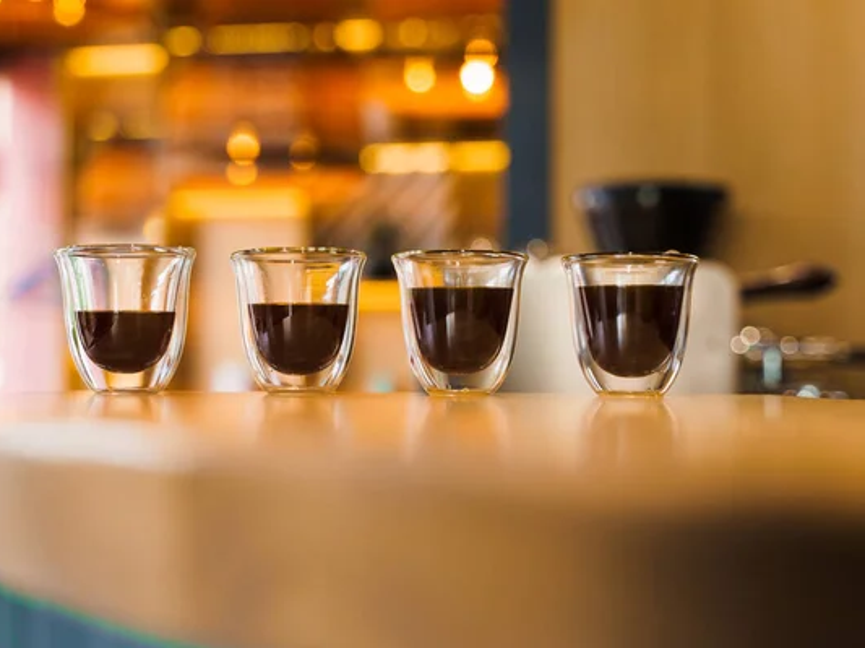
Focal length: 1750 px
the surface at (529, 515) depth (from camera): 48.3 centimetres
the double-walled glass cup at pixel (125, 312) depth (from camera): 78.9 centimetres
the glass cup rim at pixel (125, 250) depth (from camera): 80.0 centimetres
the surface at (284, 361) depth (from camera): 80.1 centimetres
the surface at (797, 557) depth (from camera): 47.9 centimetres
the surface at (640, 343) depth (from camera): 79.3 centimetres
